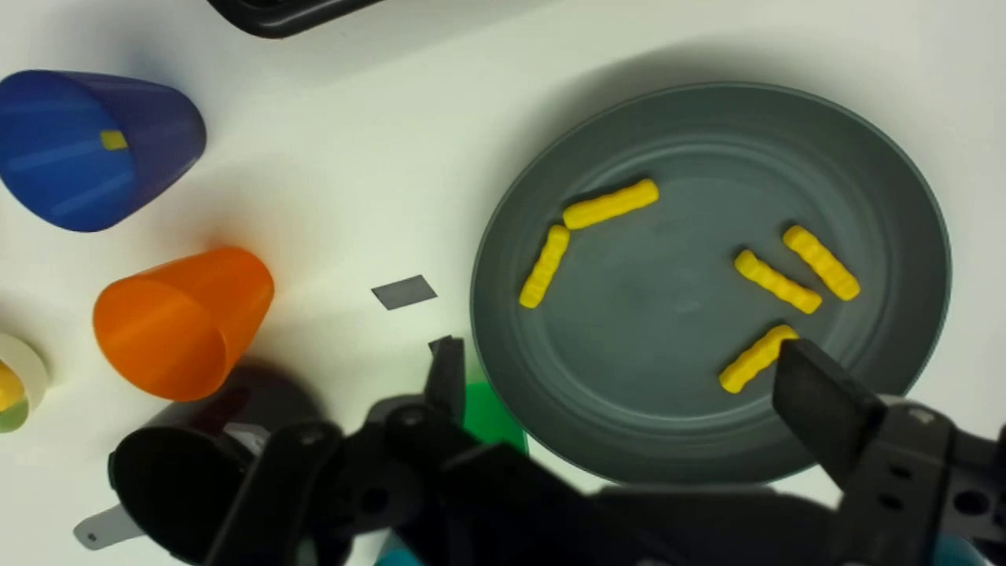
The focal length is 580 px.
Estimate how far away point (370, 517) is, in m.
0.115
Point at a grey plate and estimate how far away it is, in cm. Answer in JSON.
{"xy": [763, 159], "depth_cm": 31.1}
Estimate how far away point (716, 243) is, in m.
0.334
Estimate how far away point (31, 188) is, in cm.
29.9
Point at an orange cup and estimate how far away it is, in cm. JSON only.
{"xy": [179, 313], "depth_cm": 37.4}
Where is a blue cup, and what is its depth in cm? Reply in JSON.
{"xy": [67, 179], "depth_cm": 31.6}
